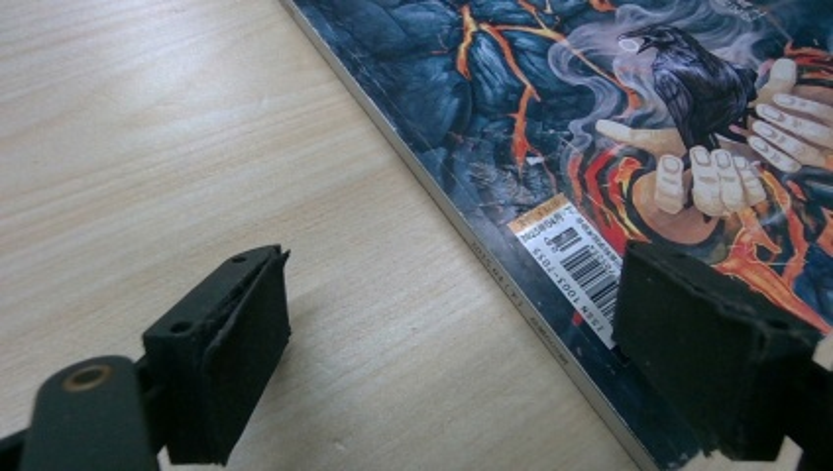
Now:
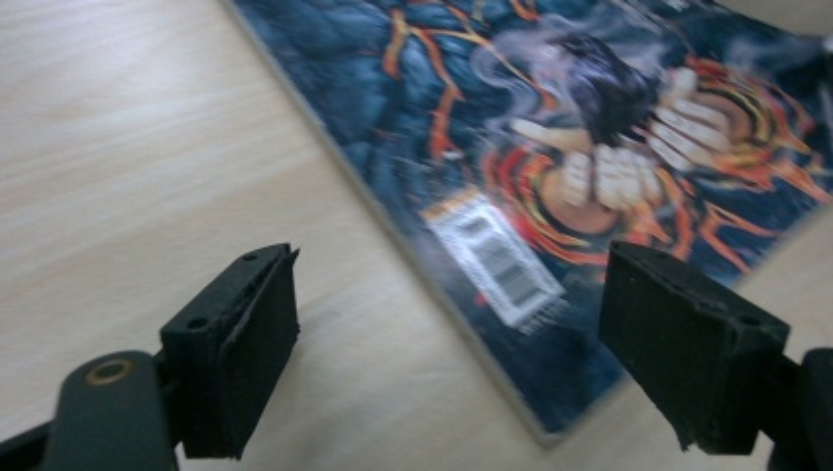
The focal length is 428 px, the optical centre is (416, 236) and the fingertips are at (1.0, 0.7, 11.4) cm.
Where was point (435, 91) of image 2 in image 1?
[511, 91]
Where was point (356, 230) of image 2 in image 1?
[433, 240]
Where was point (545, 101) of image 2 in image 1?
[629, 99]
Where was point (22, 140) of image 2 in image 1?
[99, 149]
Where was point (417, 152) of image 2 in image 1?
[497, 157]
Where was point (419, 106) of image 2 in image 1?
[495, 108]
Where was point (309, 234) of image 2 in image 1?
[386, 245]
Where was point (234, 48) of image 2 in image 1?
[299, 50]
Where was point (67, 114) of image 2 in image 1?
[141, 122]
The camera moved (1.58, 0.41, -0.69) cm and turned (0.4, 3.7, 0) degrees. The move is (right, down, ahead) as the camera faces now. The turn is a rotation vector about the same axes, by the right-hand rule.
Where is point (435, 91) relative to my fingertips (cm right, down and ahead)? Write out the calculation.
In image 1: (511, 91)
Lens distortion: small
Without the rotation = (511, 91) rotated by (-0.4, -3.7, 0) degrees = (482, 96)
Disparity in x = 482 - 435 = 47 px
Pixels from centre = 482 - 416 = 66 px
Depth = (focal length × move right - pixels from centre × move ahead) / disparity = (428 × 1.58 - 66 × (-0.69)) / 47 = (676.24 - (-45.54)) / 47 = 721.78 / 47 = 15.4 cm
Right of the camera = (x - centre x) × depth / focal length = (435 - 416) × 15.4 / 428 = 0.7 cm
Down from the camera = (y - centre y) × depth / focal length = (91 - 236) × 15.4 / 428 = -5.2 cm
From the fingertips = (right, down, depth) - fingertips = (0.7, -5.2, 15.4) - (1.0, 0.7, 11.4) = (-0.3, -5.9, 4.0) cm
Between the fingers? no
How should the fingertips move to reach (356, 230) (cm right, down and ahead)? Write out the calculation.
In image 1: (433, 240)
Lens distortion: small
Without the rotation = (433, 240) rotated by (-0.4, -3.7, 0) degrees = (405, 243)
Disparity in x = 405 - 356 = 49 px
Pixels from centre = 405 - 416 = -11 px
Depth = (focal length × move right - pixels from centre × move ahead) / disparity = (428 × 1.58 - (-11) × (-0.69)) / 49 = (676.24 - 7.59) / 49 = 668.65 / 49 = 13.6 cm
Right of the camera = (x - centre x) × depth / focal length = (356 - 416) × 13.6 / 428 = -1.9 cm
Down from the camera = (y - centre y) × depth / focal length = (230 - 236) × 13.6 / 428 = -0.2 cm
From the fingertips = (right, down, depth) - fingertips = (-1.9, -0.2, 13.6) - (1.0, 0.7, 11.4) = (-2.9, -0.9, 2.2) cm
Between the fingers? no
